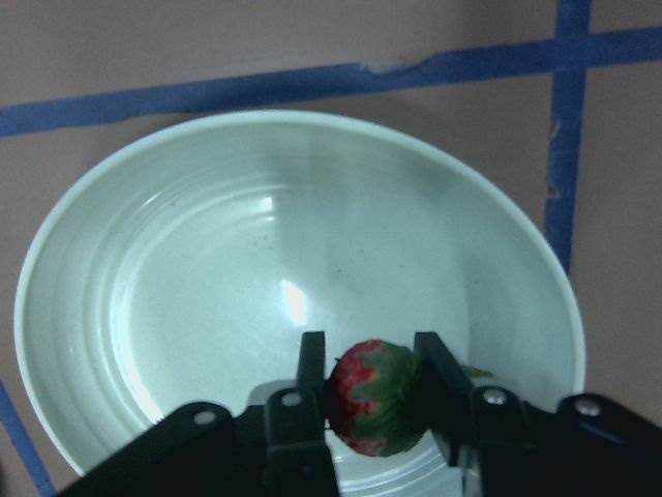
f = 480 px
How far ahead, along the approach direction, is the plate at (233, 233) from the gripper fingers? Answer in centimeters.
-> 1.8 cm
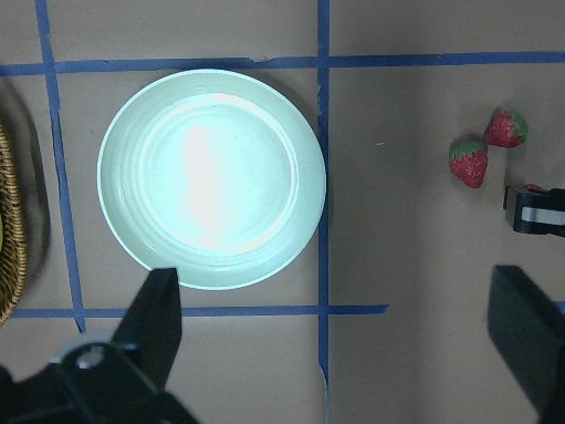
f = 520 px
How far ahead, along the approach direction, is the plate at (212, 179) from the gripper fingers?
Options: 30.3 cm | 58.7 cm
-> 30.3 cm
